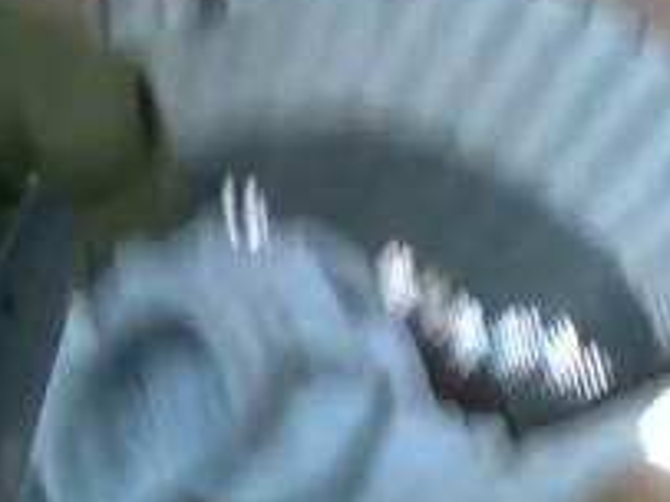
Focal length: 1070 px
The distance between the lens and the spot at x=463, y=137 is 0.762 m.
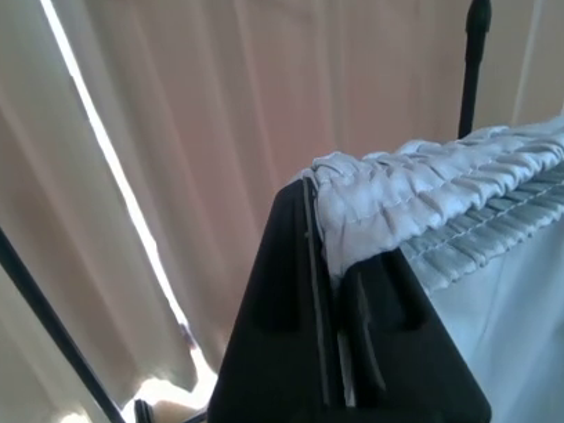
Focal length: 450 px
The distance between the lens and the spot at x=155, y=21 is 0.703 m.
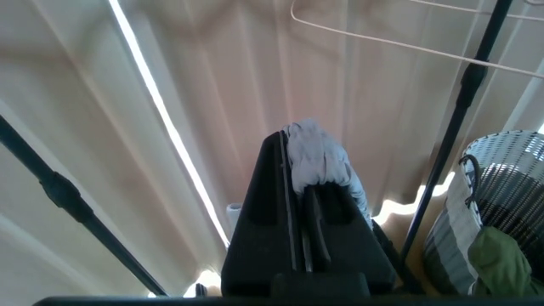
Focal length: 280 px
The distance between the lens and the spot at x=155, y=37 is 0.469 m.
